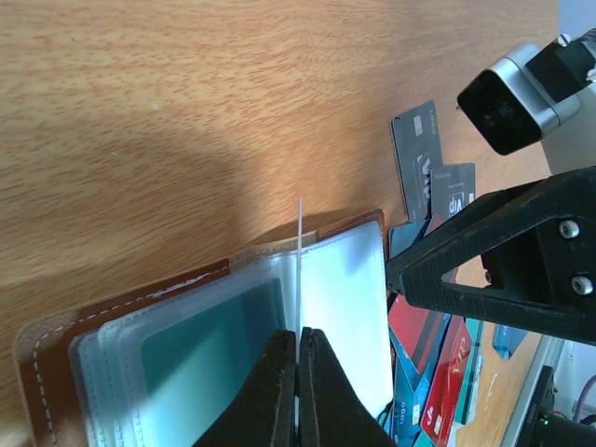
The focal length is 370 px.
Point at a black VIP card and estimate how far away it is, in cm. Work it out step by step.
Position in the image: (414, 129)
Opposite edges: (412, 109), (428, 218)
Size in the image = sqrt((428 - 412)**2 + (218 - 109)**2) = 110 px
Physical size ~ 6.7 cm
Depth = focal length * physical size / size in the image = 370 * 6.7 / 110 = 22.5 cm
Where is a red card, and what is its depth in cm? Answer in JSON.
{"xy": [440, 410], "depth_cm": 23.2}
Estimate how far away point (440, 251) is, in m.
0.149
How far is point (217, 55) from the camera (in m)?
0.118
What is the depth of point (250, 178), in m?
0.129
